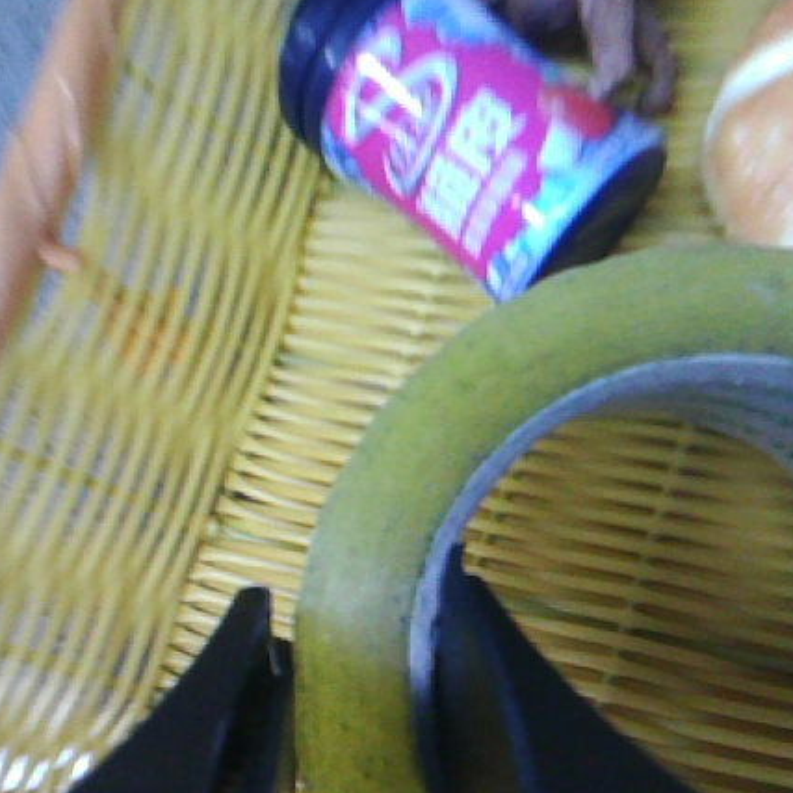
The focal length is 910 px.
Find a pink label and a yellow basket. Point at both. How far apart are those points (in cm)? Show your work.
Pink label: pixel (448, 117), depth ≈ 19.4 cm
Yellow basket: pixel (184, 320), depth ≈ 21.6 cm
Difference across the image ≈ 7.2 cm
Depth difference = 21.6 - 19.4 = 2.2 cm
Distance = √(difference across the image² + depth difference²) = √(7.2² + 2.2²) = 7.5 cm
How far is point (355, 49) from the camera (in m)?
0.20
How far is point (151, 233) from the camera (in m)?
0.21
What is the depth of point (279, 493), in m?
0.22
